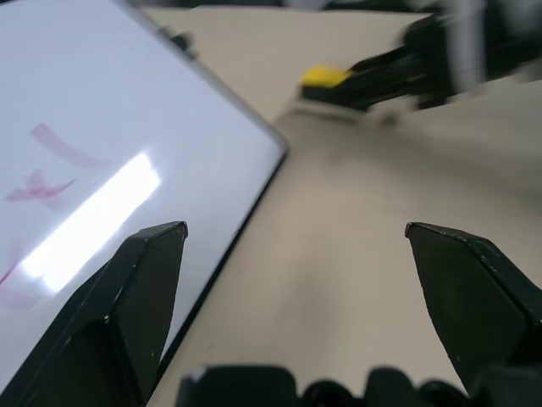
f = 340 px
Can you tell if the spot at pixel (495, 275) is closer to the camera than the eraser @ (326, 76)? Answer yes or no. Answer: Yes.
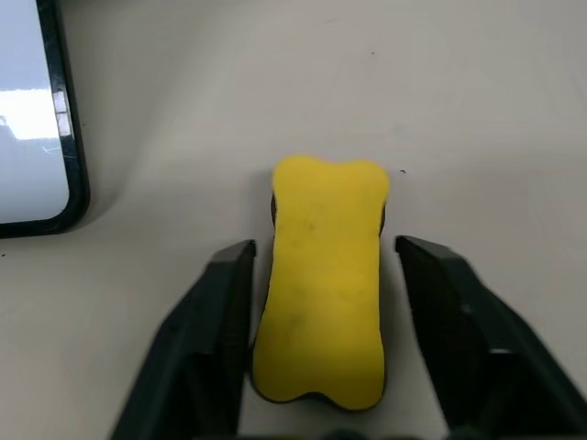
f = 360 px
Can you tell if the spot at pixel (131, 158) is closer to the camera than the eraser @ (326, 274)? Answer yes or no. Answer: No.
